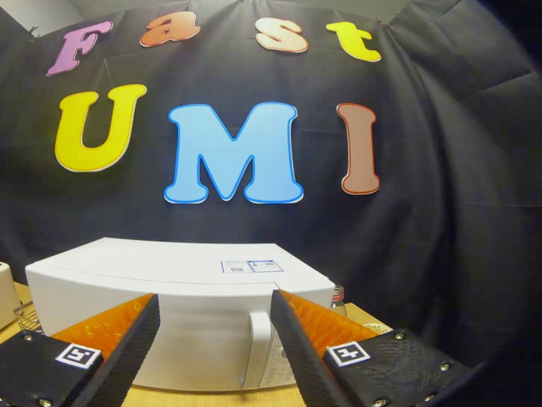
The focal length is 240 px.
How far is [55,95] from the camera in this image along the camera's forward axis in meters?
0.491

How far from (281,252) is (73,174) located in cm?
58.8

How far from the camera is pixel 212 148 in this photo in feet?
1.885

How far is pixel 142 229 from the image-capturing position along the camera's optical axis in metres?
0.546

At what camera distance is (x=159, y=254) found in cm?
37.6

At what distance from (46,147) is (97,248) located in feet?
1.533

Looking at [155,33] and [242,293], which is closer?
[242,293]

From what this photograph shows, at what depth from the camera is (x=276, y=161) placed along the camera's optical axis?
23.58 inches

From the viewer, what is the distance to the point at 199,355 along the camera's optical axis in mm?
229

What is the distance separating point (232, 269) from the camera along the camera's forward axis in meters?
0.324

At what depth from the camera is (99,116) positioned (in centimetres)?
52.2

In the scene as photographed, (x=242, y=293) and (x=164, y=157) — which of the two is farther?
(x=164, y=157)

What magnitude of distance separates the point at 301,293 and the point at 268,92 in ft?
1.940

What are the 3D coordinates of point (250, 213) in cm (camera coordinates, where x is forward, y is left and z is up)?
(58.6, 4.8, -2.7)

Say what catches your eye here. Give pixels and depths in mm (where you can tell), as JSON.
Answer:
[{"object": "jar", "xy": [338, 300], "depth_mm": 321}, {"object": "white microwave", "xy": [180, 309], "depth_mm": 222}, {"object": "white vertical handle", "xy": [259, 350], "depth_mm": 224}, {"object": "wire rack", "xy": [27, 317]}]

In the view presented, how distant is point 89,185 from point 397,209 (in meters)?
0.886

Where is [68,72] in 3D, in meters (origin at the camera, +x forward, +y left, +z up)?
(0.508, 0.664, 0.538)

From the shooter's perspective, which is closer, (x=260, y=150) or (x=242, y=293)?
(x=242, y=293)
